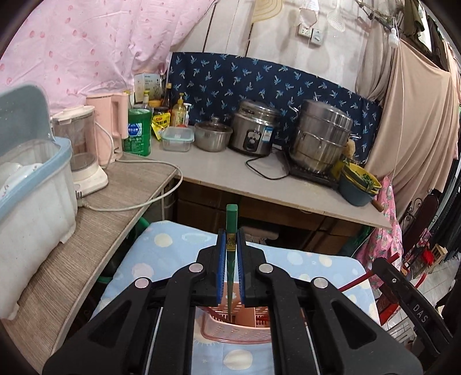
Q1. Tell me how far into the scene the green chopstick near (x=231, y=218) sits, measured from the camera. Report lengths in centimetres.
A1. Roughly 11 centimetres

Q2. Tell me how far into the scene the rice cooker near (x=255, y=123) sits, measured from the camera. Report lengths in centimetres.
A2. Roughly 79 centimetres

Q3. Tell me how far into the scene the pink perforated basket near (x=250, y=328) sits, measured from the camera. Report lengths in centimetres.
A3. Roughly 16 centimetres

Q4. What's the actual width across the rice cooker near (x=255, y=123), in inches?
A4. Roughly 9 inches

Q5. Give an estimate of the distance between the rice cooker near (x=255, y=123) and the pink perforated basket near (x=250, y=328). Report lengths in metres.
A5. Roughly 0.79 metres

